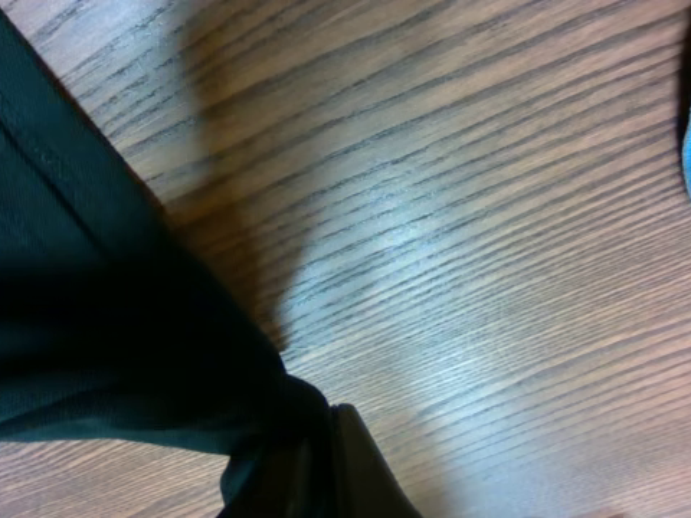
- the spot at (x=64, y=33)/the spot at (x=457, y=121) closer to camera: the spot at (x=64, y=33)
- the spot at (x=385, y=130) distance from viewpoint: 0.132 m
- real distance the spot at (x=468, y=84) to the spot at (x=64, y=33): 0.102 m
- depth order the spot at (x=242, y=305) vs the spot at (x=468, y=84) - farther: the spot at (x=242, y=305)
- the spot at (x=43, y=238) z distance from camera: 0.131 m
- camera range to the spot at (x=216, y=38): 0.112 m
